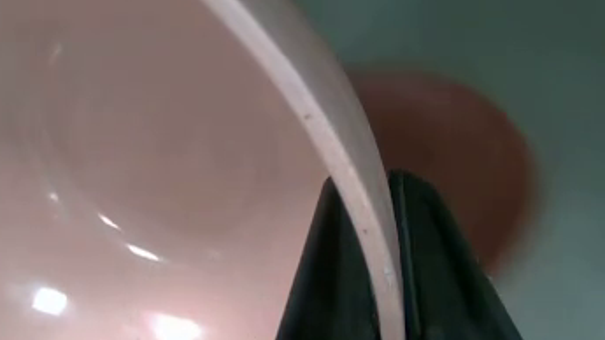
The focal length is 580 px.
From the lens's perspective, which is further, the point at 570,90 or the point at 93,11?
the point at 570,90

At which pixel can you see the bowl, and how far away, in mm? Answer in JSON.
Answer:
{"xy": [41, 239], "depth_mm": 169}

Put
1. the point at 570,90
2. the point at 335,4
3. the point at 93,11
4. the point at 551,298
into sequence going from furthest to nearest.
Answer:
the point at 335,4, the point at 570,90, the point at 551,298, the point at 93,11

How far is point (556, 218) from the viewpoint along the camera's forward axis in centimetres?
24.5

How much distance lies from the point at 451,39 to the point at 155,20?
26.5 cm

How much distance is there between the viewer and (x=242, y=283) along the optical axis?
0.153 m

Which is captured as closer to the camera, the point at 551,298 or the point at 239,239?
the point at 239,239

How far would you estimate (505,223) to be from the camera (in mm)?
247

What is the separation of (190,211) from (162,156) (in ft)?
0.054

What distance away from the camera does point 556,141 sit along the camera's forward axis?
27.8 cm

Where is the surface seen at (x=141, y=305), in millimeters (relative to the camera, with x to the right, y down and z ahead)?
(-46, 39, 165)

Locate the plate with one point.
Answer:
(469, 151)

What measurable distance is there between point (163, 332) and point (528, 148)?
0.200 m

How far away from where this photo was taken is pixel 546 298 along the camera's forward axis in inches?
8.64

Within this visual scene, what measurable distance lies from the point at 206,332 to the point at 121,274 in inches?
1.23

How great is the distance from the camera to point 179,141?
14.9 cm

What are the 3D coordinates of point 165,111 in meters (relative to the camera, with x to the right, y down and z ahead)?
(-0.034, -0.014, 0.147)

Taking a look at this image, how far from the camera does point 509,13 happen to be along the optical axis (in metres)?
0.365

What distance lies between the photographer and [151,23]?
0.437 ft
